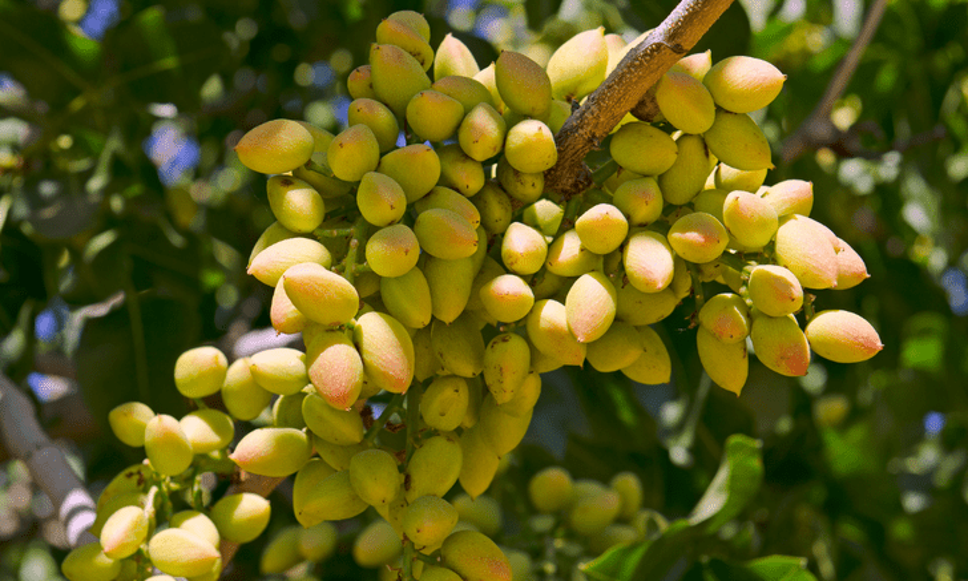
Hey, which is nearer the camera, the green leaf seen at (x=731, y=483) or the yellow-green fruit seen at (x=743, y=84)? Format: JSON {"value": "yellow-green fruit"}
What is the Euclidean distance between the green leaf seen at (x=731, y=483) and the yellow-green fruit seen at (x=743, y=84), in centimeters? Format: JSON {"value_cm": 16.4}
